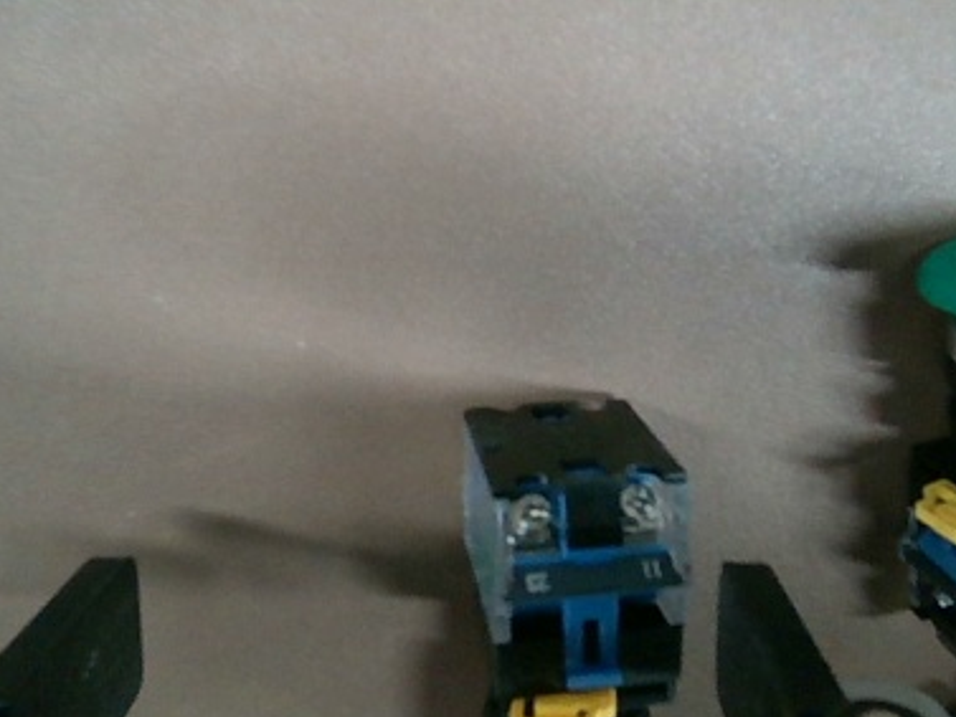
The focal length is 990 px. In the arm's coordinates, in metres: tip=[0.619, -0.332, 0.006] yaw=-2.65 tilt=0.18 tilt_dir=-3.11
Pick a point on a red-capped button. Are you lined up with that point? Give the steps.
Red-capped button: at (579, 611)
Spot straight below the gripper: (423, 585)
Offset right in the image ≈ 0.020 m
Offset up in the image ≈ 0.012 m (measured parallel to the ground, though from here the point appears below the landing spot)
Image right, in the arm's axes = (cos(yaw), sin(yaw)) = (cos(-2.65), sin(-2.65)) = (-0.882, -0.472)
Image up, in the arm's axes = (-sin(yaw), cos(yaw)) = (0.472, -0.882)
Move = offset right × image right + offset up × image up = 0.020 × (-0.882, -0.472) + 0.012 × (0.472, -0.882) = (-0.012, -0.020) m
New position = tip + move = (0.619, -0.332) + (-0.012, -0.020) = (0.607, -0.352) m
Length of the move = √((-0.012)² + (-0.020)²) = 0.023 m
Lined up (within 0.02 m)? 0.023 ≥ 0.02, so no
